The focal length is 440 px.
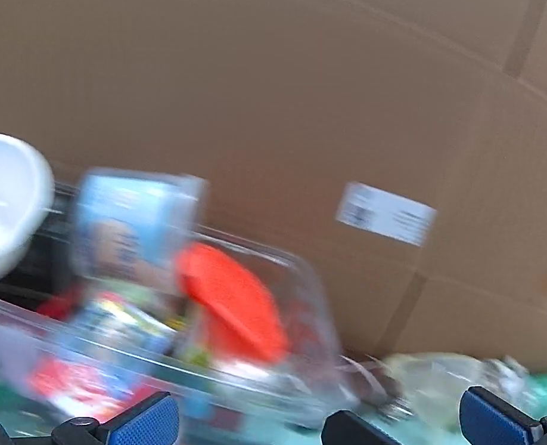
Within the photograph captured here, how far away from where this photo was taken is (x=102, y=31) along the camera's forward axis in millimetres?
357

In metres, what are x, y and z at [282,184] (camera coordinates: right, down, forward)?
(0.008, -0.034, 0.400)

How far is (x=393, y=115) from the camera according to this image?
1.245 feet

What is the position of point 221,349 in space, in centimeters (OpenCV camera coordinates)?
(-3.4, 8.0, 27.7)

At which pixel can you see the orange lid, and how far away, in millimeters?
(232, 300), 297 millimeters

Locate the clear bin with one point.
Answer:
(304, 300)

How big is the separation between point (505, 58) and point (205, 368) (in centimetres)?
36.6

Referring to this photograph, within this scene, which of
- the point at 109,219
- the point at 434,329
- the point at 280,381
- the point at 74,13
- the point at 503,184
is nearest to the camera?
the point at 280,381

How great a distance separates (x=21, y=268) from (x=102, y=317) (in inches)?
2.86

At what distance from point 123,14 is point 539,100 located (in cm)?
39.3

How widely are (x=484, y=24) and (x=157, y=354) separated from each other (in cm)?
38.4

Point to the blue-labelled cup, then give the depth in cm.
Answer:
(131, 235), 29.9 cm

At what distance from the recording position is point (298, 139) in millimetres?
388

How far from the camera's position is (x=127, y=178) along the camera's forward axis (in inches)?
12.52

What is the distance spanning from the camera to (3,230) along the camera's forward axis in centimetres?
26.3

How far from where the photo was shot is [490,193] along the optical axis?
402mm

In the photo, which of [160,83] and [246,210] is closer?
[160,83]

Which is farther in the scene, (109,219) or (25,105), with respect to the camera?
(25,105)

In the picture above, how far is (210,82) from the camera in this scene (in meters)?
0.373

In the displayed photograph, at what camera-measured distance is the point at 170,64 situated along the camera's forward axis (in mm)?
367
